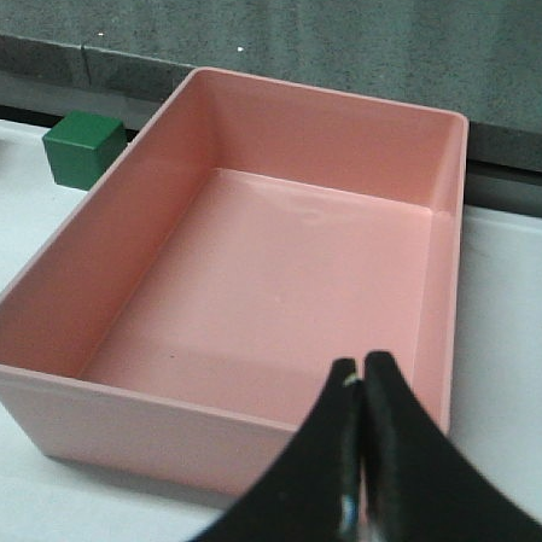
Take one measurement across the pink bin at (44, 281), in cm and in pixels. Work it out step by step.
True size ≈ 24.0 cm
Edge pixels: (39, 252), (454, 327)
Apparent size = sqrt((454 - 39)^2 + (327 - 252)^2) = 422 px
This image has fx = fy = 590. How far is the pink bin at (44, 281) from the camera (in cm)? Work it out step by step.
Depth = focal length * true size / apparent size = 590 * 24.0 / 422 = 33.6 cm
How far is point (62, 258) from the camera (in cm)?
35.6
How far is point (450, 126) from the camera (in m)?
0.511
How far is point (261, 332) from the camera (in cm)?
43.7
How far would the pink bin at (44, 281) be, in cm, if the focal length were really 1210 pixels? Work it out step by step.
Depth = focal length * true size / apparent size = 1210 * 24.0 / 422 = 68.8 cm
